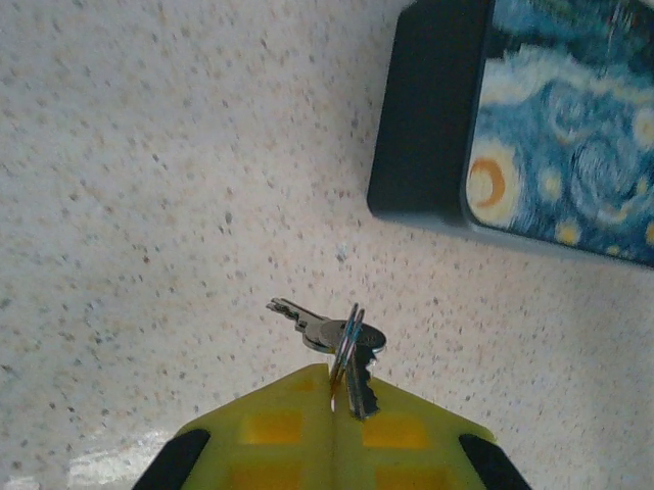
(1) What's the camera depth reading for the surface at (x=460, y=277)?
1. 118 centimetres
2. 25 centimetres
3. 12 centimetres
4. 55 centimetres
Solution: 2.
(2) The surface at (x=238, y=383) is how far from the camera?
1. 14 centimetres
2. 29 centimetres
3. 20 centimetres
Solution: 3.
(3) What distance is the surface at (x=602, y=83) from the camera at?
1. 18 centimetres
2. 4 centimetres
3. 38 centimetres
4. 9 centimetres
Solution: 1.
